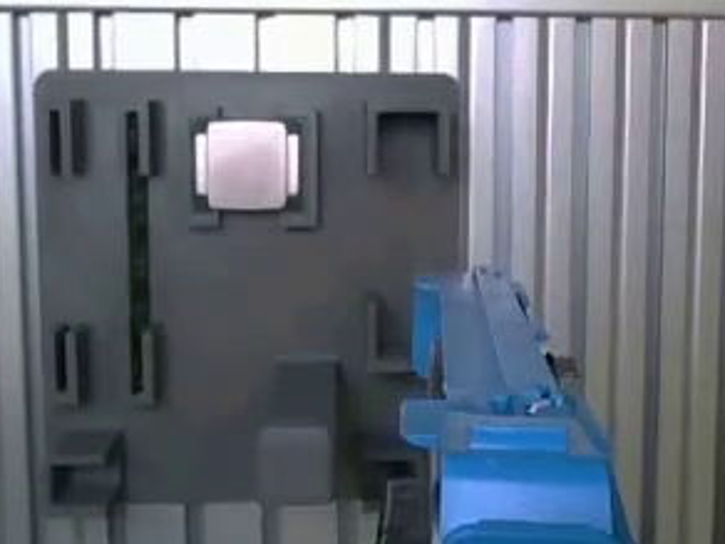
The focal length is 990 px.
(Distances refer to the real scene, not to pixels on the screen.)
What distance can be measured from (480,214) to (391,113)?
0.076 m

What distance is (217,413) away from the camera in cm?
49.5

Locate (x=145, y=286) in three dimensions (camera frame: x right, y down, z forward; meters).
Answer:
(-0.105, 0.007, 0.484)

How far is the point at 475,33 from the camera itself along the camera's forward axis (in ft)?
1.610

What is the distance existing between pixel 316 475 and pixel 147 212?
17.8 cm

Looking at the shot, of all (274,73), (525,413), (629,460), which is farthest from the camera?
(629,460)

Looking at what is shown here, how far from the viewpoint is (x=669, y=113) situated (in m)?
0.500

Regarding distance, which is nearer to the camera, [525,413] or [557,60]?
[525,413]

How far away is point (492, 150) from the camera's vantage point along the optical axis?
49.8cm

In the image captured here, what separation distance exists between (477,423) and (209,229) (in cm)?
37.2

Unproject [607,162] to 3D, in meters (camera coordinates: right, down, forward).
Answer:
(0.126, -0.056, 0.501)

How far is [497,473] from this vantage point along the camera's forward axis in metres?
0.113

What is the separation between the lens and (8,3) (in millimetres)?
476

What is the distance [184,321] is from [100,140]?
97 millimetres

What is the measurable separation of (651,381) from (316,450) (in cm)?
22.8

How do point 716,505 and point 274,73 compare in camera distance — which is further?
point 716,505

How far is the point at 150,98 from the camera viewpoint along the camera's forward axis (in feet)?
1.556

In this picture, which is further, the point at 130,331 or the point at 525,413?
the point at 130,331

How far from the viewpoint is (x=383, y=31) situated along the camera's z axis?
48.9cm

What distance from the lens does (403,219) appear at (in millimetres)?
485

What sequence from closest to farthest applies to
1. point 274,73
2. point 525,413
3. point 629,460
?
point 525,413 → point 274,73 → point 629,460

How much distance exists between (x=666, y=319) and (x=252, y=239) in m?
0.218

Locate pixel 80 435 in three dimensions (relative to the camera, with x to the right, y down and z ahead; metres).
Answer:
(-0.137, 0.079, 0.490)
